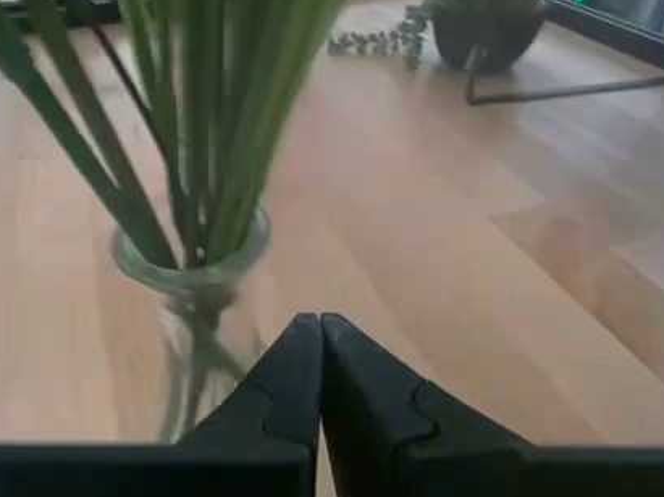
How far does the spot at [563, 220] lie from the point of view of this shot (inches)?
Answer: 13.3 inches
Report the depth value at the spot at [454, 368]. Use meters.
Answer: 0.246 meters
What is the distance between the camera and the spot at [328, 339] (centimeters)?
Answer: 9.1 centimeters
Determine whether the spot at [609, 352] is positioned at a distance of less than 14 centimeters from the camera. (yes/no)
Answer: no
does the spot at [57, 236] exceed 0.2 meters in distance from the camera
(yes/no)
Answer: yes
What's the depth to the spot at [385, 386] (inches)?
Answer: 2.9 inches
